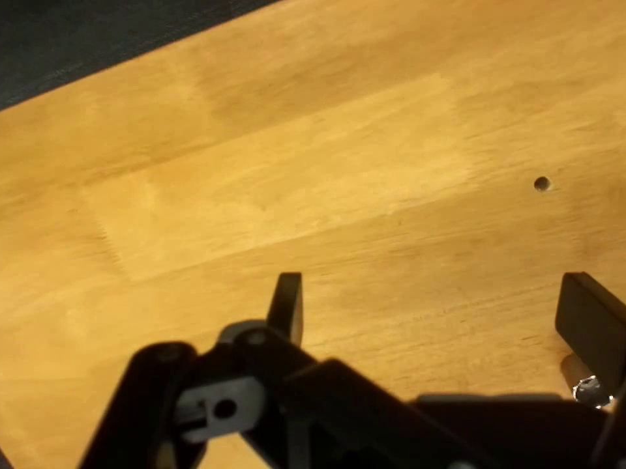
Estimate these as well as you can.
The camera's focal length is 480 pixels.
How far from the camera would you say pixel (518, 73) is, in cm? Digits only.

26.2

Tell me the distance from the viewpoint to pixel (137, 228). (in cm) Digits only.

35.4

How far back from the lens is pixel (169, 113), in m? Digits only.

0.318

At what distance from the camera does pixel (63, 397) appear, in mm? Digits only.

430

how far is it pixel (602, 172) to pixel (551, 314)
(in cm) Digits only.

9.9

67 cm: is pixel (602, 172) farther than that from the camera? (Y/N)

N

